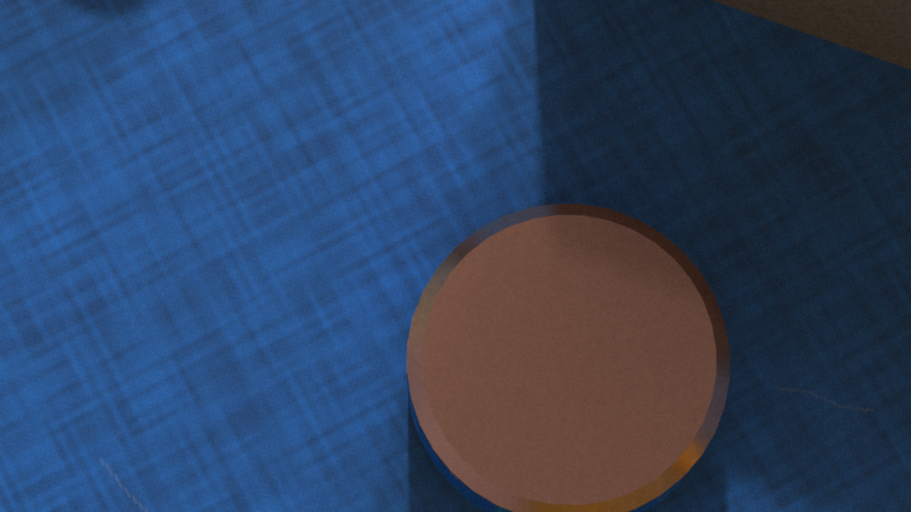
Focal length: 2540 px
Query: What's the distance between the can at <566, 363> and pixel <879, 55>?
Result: 13.4 centimetres
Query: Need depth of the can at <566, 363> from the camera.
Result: 66.3 centimetres
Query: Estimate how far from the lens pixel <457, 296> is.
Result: 66.7 centimetres
